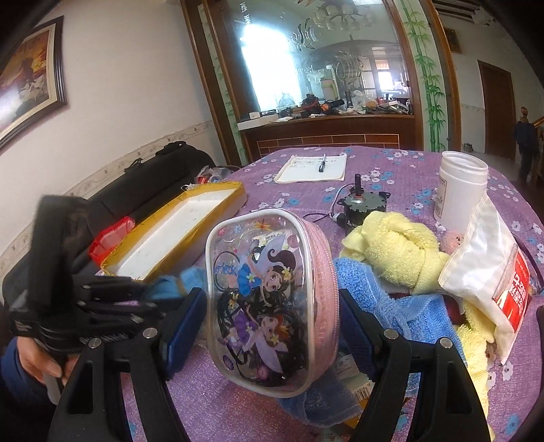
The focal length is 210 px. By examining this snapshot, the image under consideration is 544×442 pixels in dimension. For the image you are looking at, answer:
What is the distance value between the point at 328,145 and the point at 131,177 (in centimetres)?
126.6

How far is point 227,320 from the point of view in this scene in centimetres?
10.6

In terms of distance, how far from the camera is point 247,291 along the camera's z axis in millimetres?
105

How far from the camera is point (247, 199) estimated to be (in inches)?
17.99

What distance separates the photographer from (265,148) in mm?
1435

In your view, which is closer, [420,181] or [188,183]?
[420,181]

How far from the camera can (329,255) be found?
0.100 meters

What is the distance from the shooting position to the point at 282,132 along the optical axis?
1.269 metres

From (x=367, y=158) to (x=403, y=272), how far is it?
0.489 metres

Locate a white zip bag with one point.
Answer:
[490,272]

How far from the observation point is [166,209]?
462mm

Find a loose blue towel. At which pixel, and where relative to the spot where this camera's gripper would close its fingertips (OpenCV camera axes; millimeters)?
(371, 289), offset (59, -4, -20)

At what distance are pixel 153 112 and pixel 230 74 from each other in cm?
66.9

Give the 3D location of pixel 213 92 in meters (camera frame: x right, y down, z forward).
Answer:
(-0.459, -1.187, 1.410)

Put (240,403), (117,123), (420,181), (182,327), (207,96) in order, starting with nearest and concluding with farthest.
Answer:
(182,327) < (240,403) < (420,181) < (117,123) < (207,96)

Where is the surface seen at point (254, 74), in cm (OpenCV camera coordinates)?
(-11.3, -129.1, 131.3)

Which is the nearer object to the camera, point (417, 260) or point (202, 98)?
point (417, 260)

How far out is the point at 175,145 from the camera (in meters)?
1.383

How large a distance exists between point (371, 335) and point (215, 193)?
459mm
